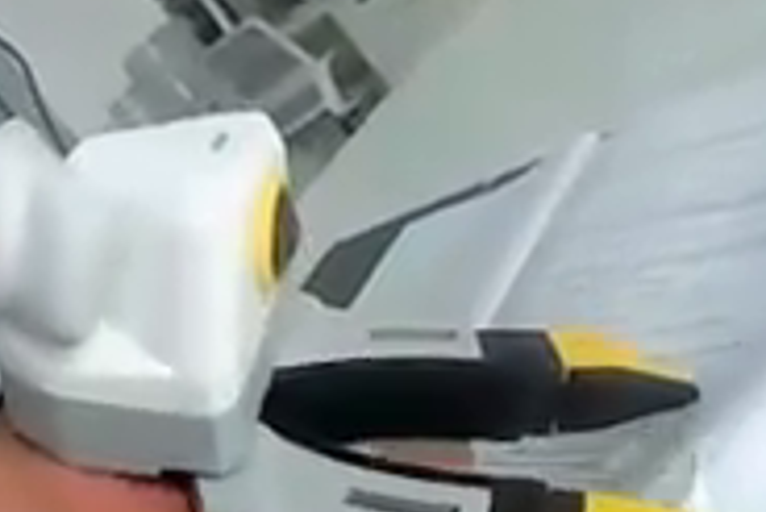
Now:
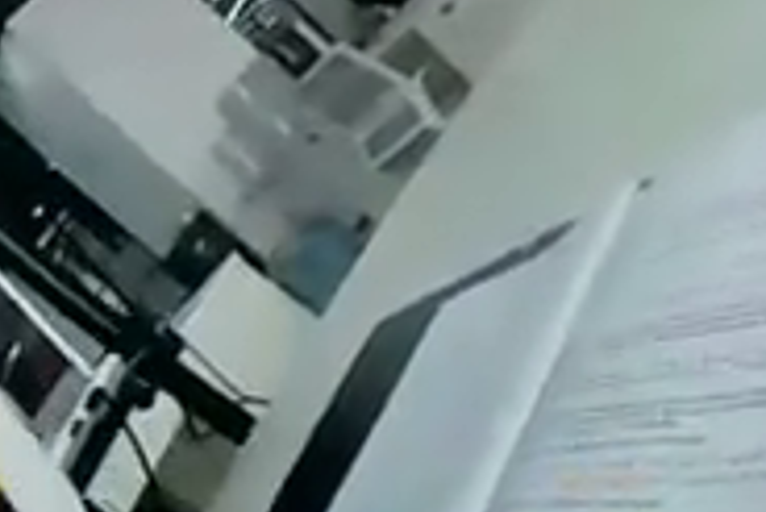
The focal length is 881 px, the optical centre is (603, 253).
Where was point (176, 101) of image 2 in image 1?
[83, 51]
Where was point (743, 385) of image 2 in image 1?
[689, 250]
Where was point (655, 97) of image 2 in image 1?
[605, 77]
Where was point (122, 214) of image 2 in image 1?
hidden
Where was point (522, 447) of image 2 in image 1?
[507, 304]
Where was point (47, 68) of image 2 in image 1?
out of view
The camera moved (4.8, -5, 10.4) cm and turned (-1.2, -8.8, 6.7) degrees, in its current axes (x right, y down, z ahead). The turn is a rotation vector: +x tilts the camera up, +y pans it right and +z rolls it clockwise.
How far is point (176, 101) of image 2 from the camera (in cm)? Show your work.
Same point in image 1: (83, 51)
Lens distortion: too large to triangulate
Depth ≈ 419.9 cm
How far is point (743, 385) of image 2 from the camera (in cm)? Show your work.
Same point in image 1: (689, 250)
Lens distortion: small
With the camera's turn undone = (689, 250) rotated by (1.2, 8.8, -6.7) degrees = (826, 213)
Shift in y = 213 - 385 = -172 px
Pixels from centre = 213 - 253 = -40 px
Depth = (focal length · move down - pixels from centre · move ahead) / shift = (881 · (-5) - (-40) · 10.4) / (-172) = (-4405 - (-416)) / (-172) = -3989 / (-172) = 23.2 cm
